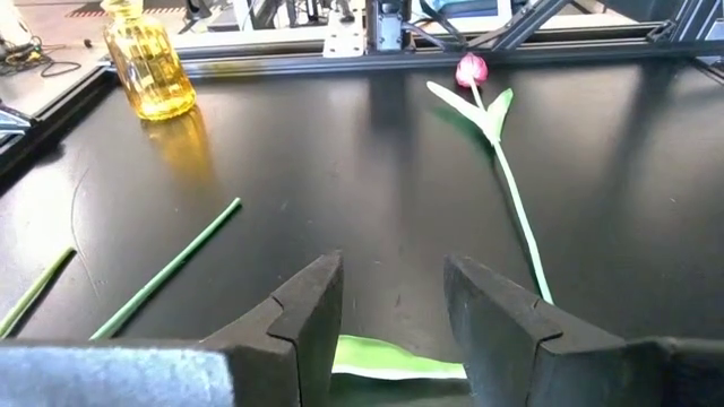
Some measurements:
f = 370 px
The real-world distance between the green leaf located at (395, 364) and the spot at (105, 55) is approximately 55.3 cm.
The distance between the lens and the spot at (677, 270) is 22.4 cm.
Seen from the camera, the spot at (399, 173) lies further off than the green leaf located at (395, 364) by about 13.5 cm.
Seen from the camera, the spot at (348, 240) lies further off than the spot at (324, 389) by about 17.5 cm.
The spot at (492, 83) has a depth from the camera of 41.9 cm.
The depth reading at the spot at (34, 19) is 369.9 cm.
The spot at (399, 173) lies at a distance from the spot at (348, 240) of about 8.2 cm.
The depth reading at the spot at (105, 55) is 48.6 cm.
